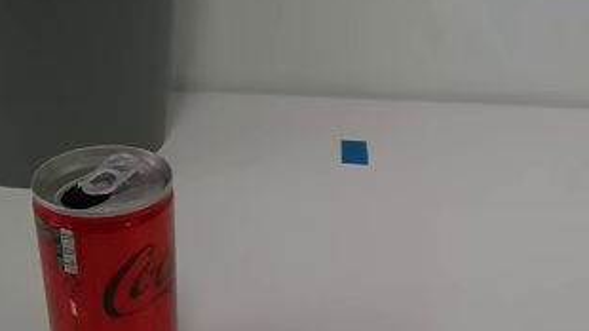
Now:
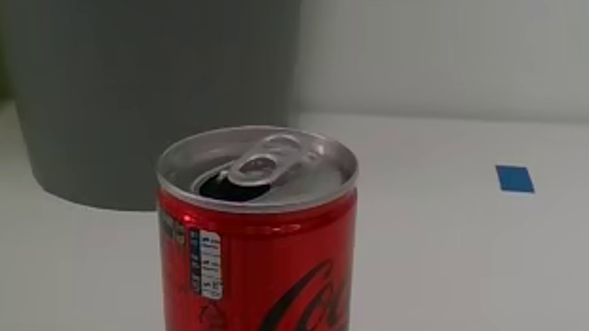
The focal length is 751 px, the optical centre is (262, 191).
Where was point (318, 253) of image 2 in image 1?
[142, 241]
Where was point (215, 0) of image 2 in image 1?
[93, 17]
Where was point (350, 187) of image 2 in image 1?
[168, 189]
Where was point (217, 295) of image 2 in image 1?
[75, 271]
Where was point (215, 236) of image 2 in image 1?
[70, 232]
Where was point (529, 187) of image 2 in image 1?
[364, 159]
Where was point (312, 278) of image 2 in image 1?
[139, 257]
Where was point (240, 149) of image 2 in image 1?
[94, 163]
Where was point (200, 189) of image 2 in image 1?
[62, 197]
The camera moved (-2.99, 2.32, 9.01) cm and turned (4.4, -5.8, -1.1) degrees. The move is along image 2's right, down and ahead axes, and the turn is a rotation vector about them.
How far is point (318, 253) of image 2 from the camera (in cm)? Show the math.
In image 1: (142, 241)
Lens distortion: small
Corrected for the turn = (142, 241) rotated by (-4.4, 5.8, 1.1) degrees = (217, 297)
Shift in x = 217 - 318 = -101 px
Pixels from centre = 217 - 262 = -45 px
Depth = (focal length * move right - pixels from centre * move ahead) / shift = (751 * (-2.99) - (-45) * 9.01) / (-101) = (-2245.49 - (-405.45)) / (-101) = -1840.04 / (-101) = 18.2 cm
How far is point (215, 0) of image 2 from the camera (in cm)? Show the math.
In image 1: (93, 17)
Lens distortion: small
Corrected for the turn = (93, 17) rotated by (-4.4, 5.8, 1.1) degrees = (176, 77)
Shift in y = 77 - 0 = 77 px
Pixels from centre = 77 - 191 = -114 px
Depth = (focal length * move down - pixels from centre * move ahead) / shift = (751 * 2.32 - (-114) * 9.01) / 77 = (1742.32 - (-1027.14)) / 77 = 2769.46 / 77 = 36.0 cm
